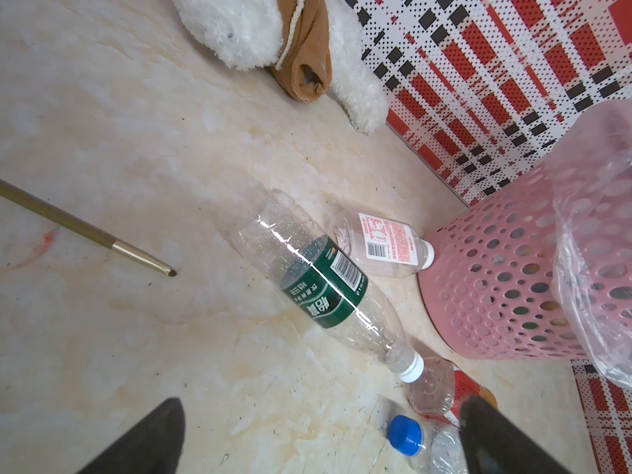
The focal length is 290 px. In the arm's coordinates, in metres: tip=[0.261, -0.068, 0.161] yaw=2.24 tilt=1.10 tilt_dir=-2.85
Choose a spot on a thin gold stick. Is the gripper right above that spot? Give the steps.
Thin gold stick: at (51, 210)
Going straight down, the gripper lands at: (196, 417)
Gap right in the picture ≈ -0.118 m
Gap up in the picture ≈ 0.114 m
Picture right, in the arm's axes = (cos(yaw), sin(yaw)) = (cos(2.24), sin(2.24)) = (-0.620, 0.784)
Picture up, in the arm's axes = (-sin(yaw), cos(yaw)) = (-0.784, -0.620)
Move = gap right × picture right + gap up × picture up = -0.118 × (-0.620, 0.784) + 0.114 × (-0.784, -0.620) = (-0.016, -0.163) m
Target = tip + move = (0.261, -0.068) + (-0.016, -0.163) = (0.245, -0.231) m
Length of the move = √((-0.016)² + (-0.163)²) = 0.164 m
Lined up (within 0.02 m)? 0.164 ≥ 0.02, so no
